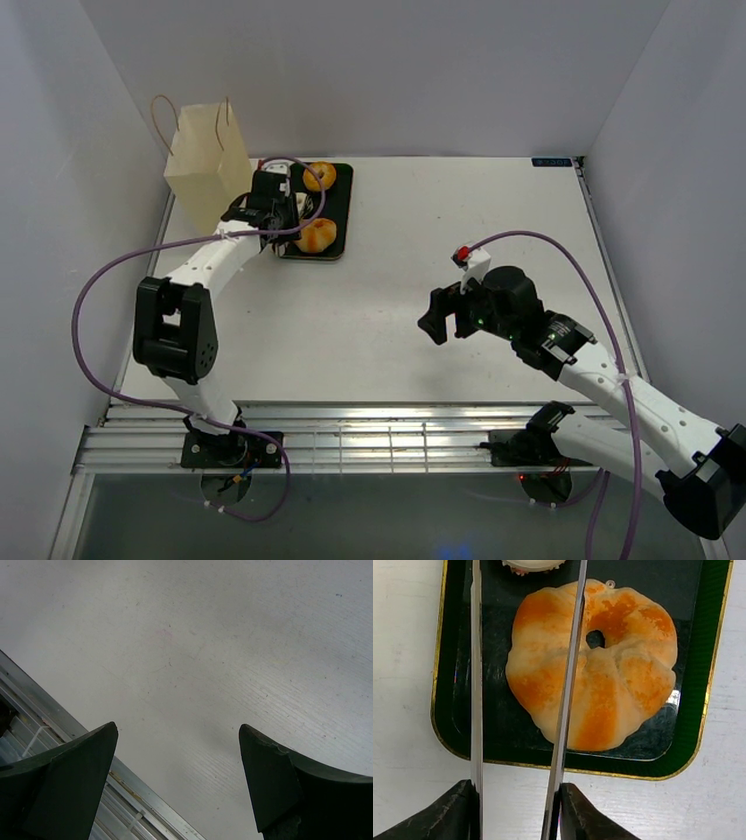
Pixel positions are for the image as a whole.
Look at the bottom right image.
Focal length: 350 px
Along the gripper's pointing direction, would the black tray seen at column 680, row 560 lie beyond a 81 millimetres advance?
[A] No
[B] Yes
=> B
Determine if the end effector, advanced 40 millimetres along its pointing direction, would still be short of the golden segmented bun seen at column 608, row 666.
[A] No
[B] Yes
=> B
Tell me whether the black tray seen at column 680, row 560 sits left of the fingers.
[A] Yes
[B] No
=> B
How far do I shift left or right to line up with the golden segmented bun seen at column 608, row 666?
[A] left: 50 millimetres
[B] right: 50 millimetres
=> B
